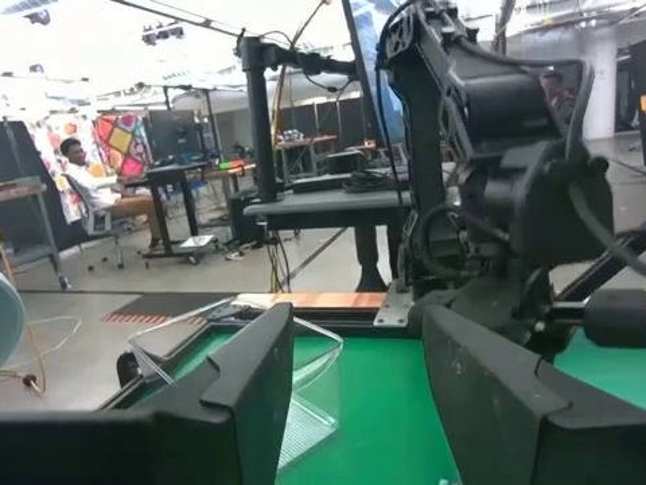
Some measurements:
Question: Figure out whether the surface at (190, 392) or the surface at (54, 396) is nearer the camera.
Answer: surface at (190, 392)

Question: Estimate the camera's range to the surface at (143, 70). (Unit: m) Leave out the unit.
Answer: 4.8

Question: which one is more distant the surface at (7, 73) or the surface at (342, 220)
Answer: surface at (7, 73)

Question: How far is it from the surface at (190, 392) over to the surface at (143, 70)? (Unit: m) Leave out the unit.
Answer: 5.5

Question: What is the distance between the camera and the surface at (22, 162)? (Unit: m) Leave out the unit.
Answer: 4.3

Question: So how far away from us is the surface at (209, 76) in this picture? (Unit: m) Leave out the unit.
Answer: 4.9

